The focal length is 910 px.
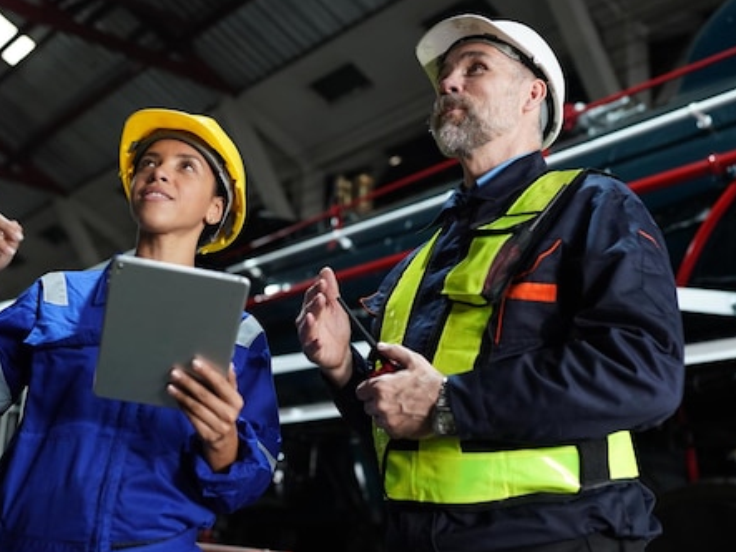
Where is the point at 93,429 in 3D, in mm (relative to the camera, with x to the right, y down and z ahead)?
(-533, 299, 1759)

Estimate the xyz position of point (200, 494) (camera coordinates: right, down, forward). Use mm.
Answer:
(-332, 433, 1799)

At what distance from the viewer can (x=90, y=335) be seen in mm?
1870

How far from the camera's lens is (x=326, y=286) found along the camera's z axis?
1.87 m

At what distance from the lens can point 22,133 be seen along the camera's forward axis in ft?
48.5

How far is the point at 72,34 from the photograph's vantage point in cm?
1173

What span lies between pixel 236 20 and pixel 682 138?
8909 millimetres

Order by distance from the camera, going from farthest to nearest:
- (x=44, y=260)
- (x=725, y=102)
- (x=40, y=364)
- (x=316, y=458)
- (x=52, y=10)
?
(x=44, y=260) → (x=52, y=10) → (x=316, y=458) → (x=725, y=102) → (x=40, y=364)

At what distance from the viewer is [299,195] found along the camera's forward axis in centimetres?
1314

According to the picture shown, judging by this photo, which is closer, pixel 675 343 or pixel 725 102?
pixel 675 343

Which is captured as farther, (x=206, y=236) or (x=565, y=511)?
(x=206, y=236)

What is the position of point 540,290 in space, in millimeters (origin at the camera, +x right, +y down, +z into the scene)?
(314, 26, 1674)

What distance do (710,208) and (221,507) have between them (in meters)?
2.21

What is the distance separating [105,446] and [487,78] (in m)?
1.12

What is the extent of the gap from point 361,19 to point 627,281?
9587 mm

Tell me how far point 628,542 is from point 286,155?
1166 centimetres

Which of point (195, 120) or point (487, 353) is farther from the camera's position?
point (195, 120)

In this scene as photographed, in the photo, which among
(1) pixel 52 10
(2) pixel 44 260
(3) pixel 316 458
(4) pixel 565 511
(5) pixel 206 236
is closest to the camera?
(4) pixel 565 511

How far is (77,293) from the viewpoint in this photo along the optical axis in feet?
6.39

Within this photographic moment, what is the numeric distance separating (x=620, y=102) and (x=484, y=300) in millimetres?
2830

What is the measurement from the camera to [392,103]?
37.6ft

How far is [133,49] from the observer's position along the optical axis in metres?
11.8

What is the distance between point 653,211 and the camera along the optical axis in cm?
348
